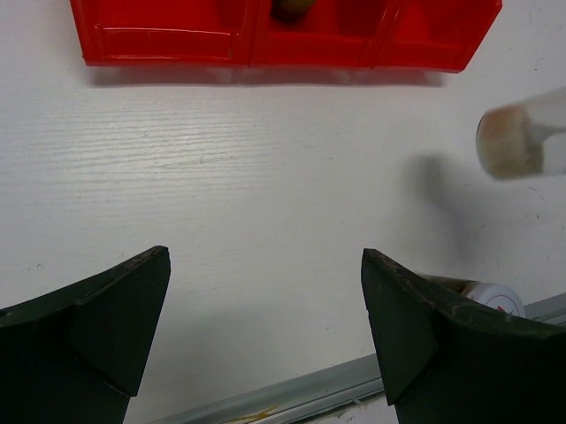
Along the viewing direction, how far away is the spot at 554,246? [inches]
17.7 in
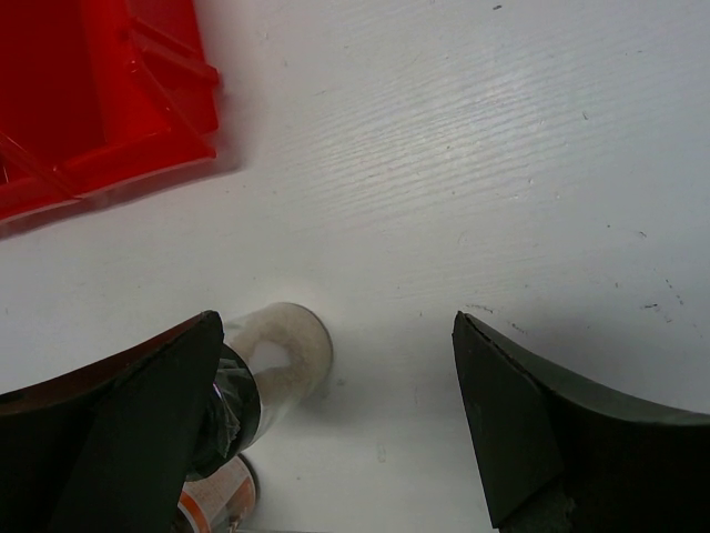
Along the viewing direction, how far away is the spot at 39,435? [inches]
2.4 in
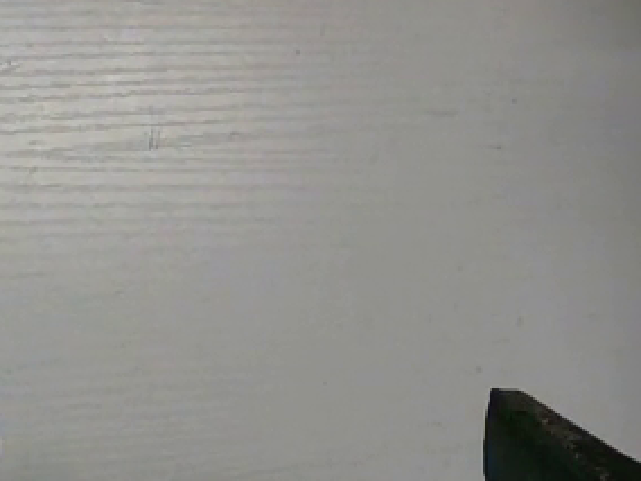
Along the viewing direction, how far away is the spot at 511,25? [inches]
13.0 in
